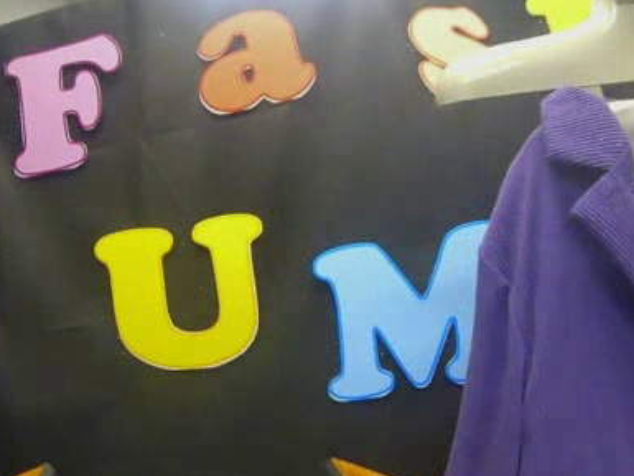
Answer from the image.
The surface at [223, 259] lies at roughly 95.9 cm from the camera.
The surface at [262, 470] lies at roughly 89.8 cm from the camera.
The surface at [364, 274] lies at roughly 92.6 cm from the camera.
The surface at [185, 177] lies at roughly 98.2 cm from the camera.
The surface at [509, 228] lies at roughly 37.5 cm from the camera.
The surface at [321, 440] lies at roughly 90.1 cm from the camera.
